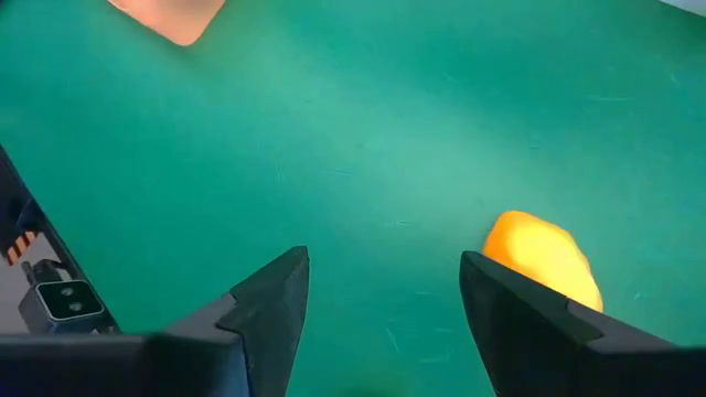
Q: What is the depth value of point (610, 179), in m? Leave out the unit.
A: 0.230
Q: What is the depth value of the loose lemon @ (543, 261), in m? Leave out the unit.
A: 0.187
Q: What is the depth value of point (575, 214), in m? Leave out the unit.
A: 0.232
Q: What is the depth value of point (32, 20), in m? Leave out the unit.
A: 0.442
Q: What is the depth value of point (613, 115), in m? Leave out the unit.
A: 0.236
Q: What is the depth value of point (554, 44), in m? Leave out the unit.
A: 0.255
